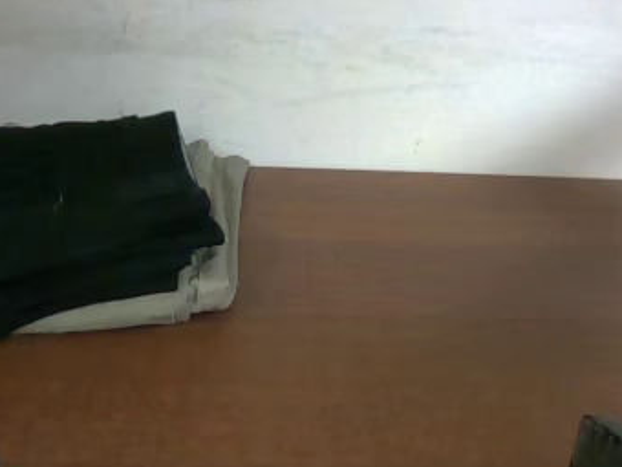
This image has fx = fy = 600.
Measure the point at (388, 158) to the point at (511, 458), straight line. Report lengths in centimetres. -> Approx. 39.0 cm
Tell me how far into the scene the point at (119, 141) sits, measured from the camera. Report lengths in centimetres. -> Approx. 51.6 cm
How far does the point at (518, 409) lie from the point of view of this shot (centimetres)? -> Approx. 35.2 cm
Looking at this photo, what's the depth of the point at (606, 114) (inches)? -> Approx. 25.0 in
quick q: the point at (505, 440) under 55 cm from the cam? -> Yes
